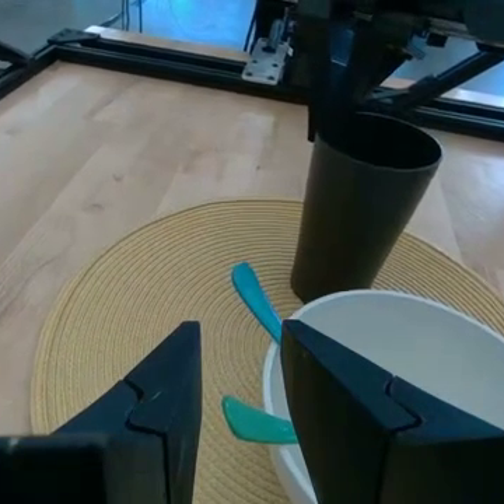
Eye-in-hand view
1. If the next step is backing off from the cup, which way, right or left in the camera image, should the gripper head?
left
2. In which direction, right or left, would the white bowl at 436,347 travel across the frame if it were taken away from the middle?
right
3. From the wrist camera's view, if the gripper slides right, is it moving away from or toward the cup?
toward
